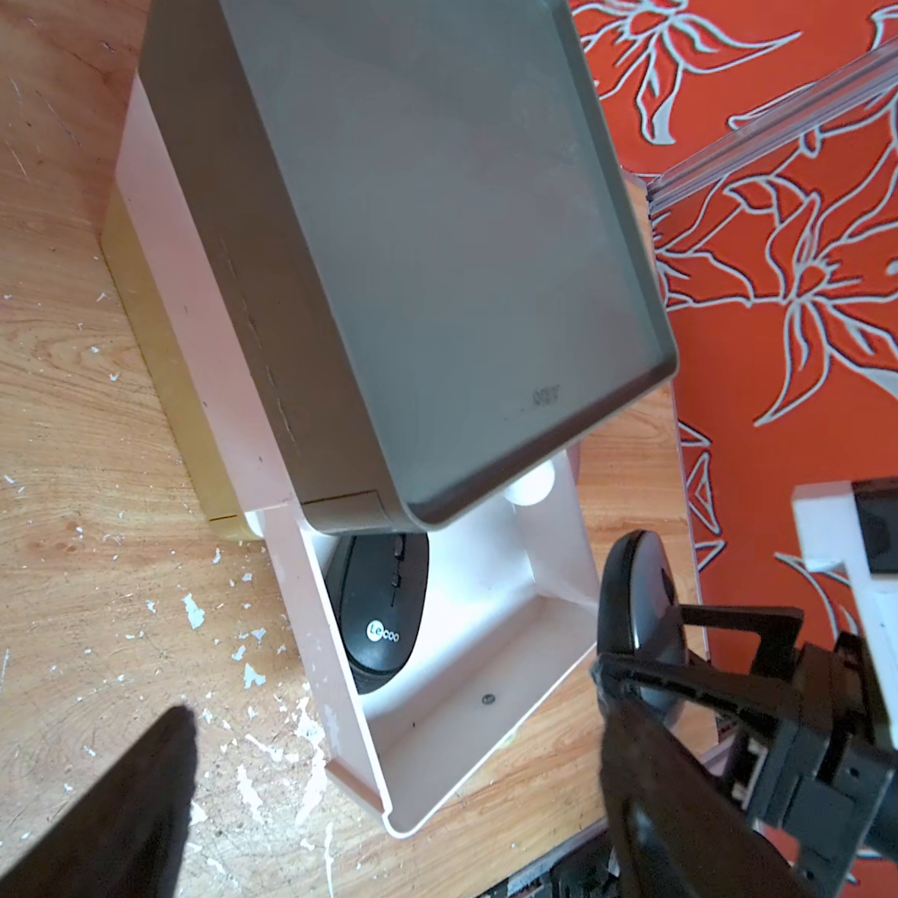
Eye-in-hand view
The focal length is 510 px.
Prompt: What is the current distance between the fingertips and the black oval mouse (centimeters)? Just the number.
Response: 18.4

